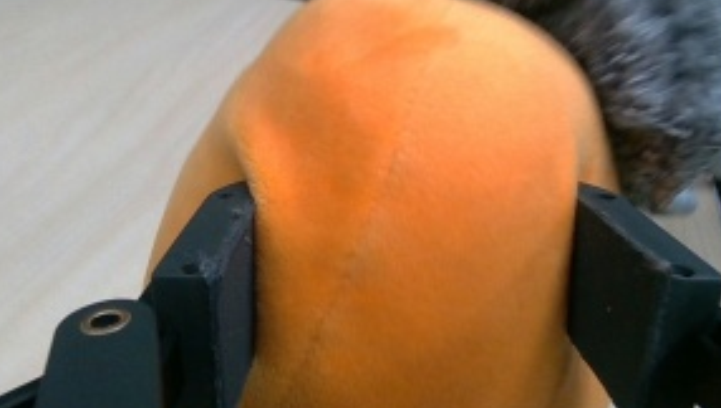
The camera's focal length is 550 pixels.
Can you tell me whether the orange plush ball near [407, 245] or the grey cloth near [583, 18] is closer to the camera?
(A) the grey cloth
(B) the orange plush ball
Answer: (B)
i need the depth for point [608, 227]
(A) 30.3 cm
(B) 7.9 cm
(C) 15.5 cm
Answer: (B)
Guess how far point [286, 328] is from the lens.
(A) 8.4 cm
(B) 26.5 cm
(C) 14.9 cm
(D) 4.7 cm
Answer: (A)
Range to point [92, 96]?
(A) 16.0 cm
(B) 34.2 cm
Answer: (B)
Tell me if point [490, 114] is nearer to the camera than 10 cm.
(A) No
(B) Yes
Answer: (B)
For this image, determine the depth of point [306, 283].
(A) 1.8 cm
(B) 8.3 cm
(C) 17.7 cm
(D) 3.9 cm
Answer: (B)
